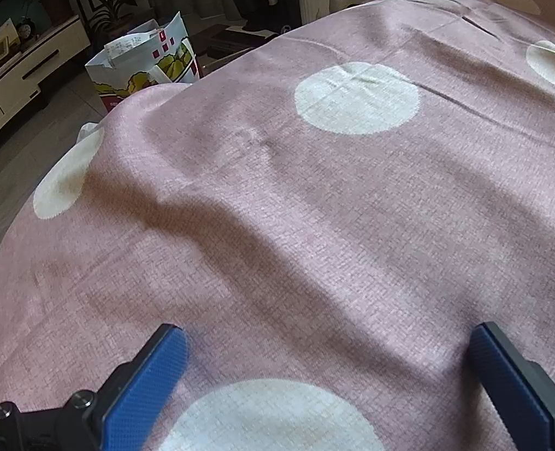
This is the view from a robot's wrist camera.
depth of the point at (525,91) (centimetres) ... 14.7
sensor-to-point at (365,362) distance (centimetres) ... 9.4
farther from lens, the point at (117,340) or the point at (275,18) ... point at (275,18)
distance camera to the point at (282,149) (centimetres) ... 15.3
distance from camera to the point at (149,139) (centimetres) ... 17.8
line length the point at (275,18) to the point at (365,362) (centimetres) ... 123.4
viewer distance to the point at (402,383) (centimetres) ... 8.8
